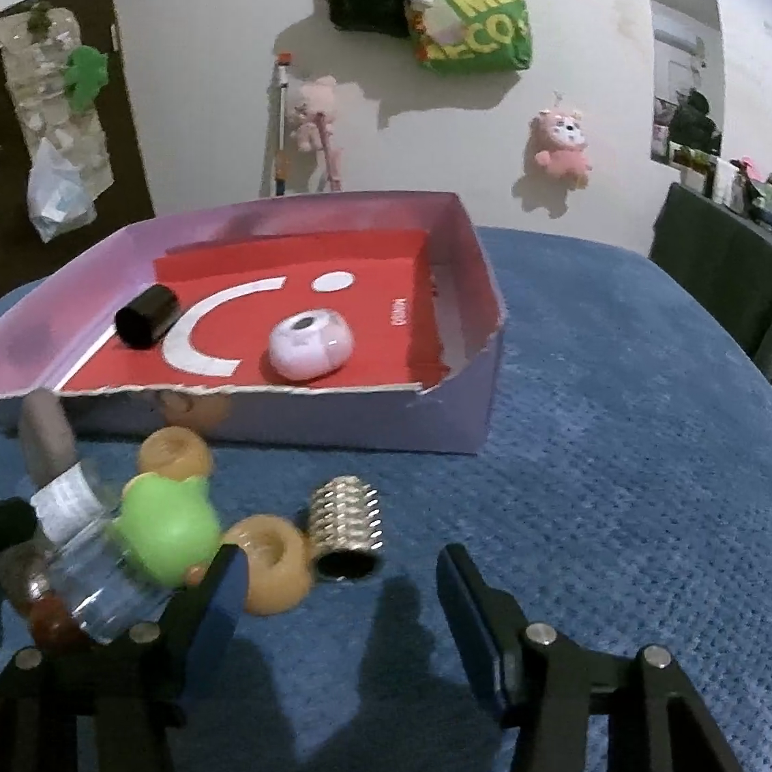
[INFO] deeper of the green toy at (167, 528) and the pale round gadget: the pale round gadget
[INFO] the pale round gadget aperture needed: 1.8 inches
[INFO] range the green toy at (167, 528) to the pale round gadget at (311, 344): 4.7 inches
